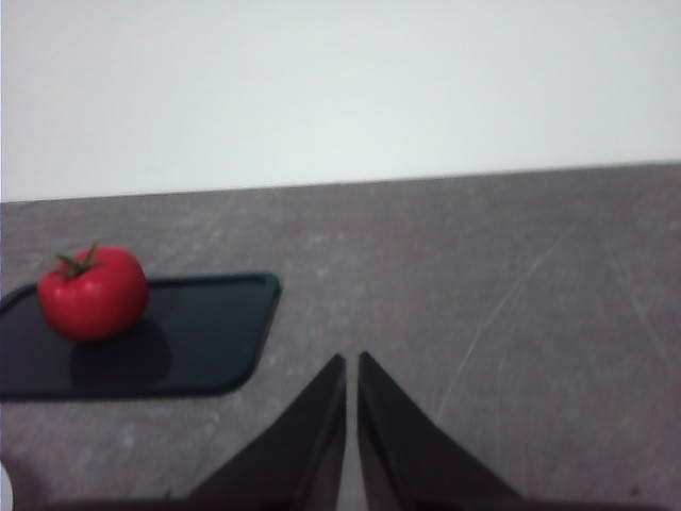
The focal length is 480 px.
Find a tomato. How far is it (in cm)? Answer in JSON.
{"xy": [93, 293], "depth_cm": 36.3}
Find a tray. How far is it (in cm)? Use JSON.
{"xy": [202, 335], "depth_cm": 39.3}
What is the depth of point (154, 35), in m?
0.638
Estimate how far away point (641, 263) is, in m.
0.450
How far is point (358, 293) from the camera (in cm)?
44.0
